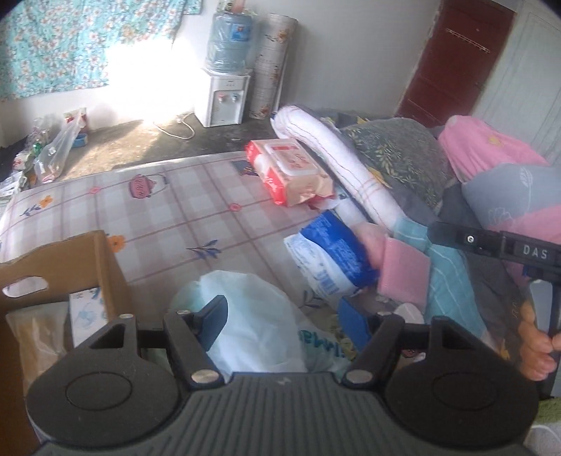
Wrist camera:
Q: Is the rolled mat at [270, 63] in excess of 200 centimetres from the lens? Return a boolean.
A: False
Q: I'd like the distance from the camera to the pink sponge cloth at [403, 277]. Use centimetres.
A: 32.4
Q: Check if the checked mattress at [168, 210] is closer to camera than the teal cloth at [452, 287]. Return a boolean.
A: False
Q: At what distance from the camera does the cardboard box at [70, 280] appear (centimetres)?
A: 23.1
Q: Compute the depth of the pale plastic bag at [252, 315] in camera coordinates. Use centimetres.
A: 21.2
